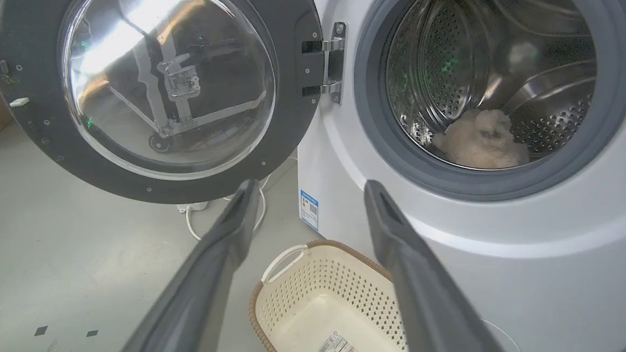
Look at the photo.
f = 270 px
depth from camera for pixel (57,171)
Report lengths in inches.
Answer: It's roughly 40.9 in from the lens.
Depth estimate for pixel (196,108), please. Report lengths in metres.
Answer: Somewhere near 0.381 m.
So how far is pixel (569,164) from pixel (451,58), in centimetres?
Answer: It's about 47.7 cm.
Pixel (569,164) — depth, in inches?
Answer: It's 11.8 in away.
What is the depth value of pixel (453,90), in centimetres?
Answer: Estimated at 70.4 cm.
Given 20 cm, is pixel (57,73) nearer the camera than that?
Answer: No
